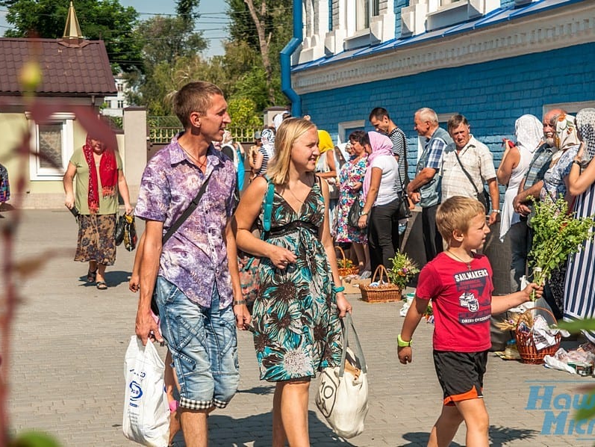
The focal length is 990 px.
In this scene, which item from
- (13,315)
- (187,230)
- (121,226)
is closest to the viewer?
(13,315)

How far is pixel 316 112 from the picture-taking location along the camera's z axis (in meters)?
20.2

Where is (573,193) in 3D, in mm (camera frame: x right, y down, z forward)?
(2202, -235, 7857)

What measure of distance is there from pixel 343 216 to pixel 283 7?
4965cm

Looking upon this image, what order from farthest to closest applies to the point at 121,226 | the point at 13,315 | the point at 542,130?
the point at 121,226 → the point at 542,130 → the point at 13,315

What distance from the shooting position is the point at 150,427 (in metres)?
4.86

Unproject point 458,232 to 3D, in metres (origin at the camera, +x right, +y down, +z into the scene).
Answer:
(0.79, 0.05, 4.85)

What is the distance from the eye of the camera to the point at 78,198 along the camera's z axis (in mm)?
12456

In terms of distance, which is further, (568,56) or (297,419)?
(568,56)

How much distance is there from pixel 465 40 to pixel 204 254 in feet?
29.6

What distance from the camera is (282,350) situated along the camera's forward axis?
4.99 m

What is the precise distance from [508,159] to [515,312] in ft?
6.60

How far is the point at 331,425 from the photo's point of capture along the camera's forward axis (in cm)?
516

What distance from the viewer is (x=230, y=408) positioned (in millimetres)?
6714

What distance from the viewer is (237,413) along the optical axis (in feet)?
21.5

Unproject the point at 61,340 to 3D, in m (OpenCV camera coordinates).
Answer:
(-2.22, 1.10, 9.30)

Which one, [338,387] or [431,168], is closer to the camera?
[338,387]

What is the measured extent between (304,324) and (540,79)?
7.23 metres

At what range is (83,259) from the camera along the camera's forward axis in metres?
12.1

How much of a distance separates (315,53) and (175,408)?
15.3m

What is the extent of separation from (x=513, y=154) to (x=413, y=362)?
2599mm

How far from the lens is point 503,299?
4.97 meters
